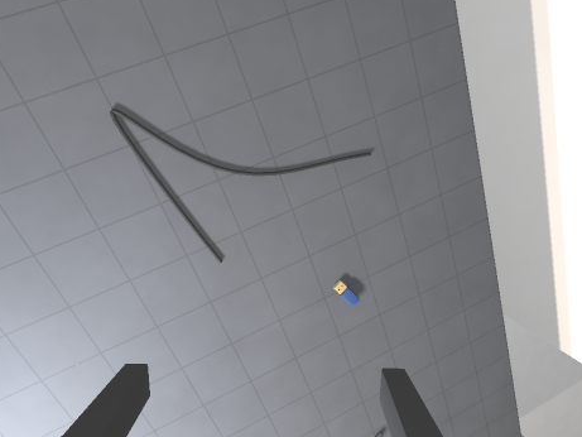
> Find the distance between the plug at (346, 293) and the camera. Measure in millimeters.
approx. 418mm
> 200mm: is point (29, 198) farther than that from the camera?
yes
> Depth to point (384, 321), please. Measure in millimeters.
approx. 457mm
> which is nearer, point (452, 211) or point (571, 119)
point (452, 211)
